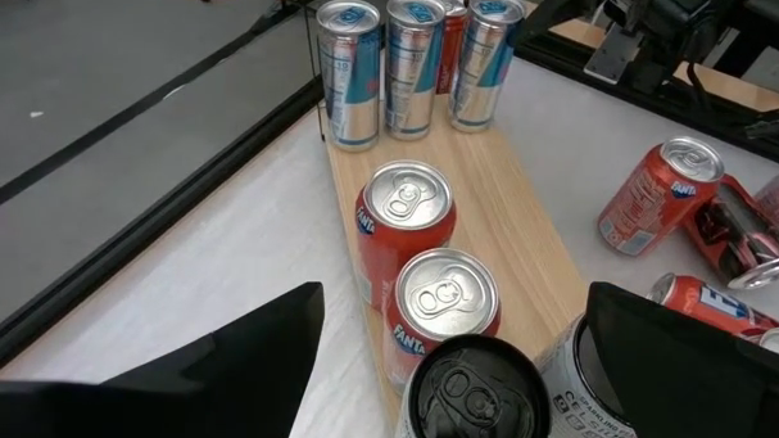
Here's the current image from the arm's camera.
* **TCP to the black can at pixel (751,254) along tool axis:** 10 inches
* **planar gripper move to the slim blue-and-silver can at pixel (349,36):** 2 inches left, 3 inches up
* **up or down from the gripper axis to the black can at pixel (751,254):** down
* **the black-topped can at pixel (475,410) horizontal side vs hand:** right
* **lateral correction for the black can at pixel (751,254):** 12 inches right
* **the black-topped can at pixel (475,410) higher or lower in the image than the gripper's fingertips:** lower
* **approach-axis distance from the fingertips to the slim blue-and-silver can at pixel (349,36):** 10 inches
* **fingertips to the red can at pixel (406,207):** 6 inches
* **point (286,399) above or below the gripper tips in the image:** below
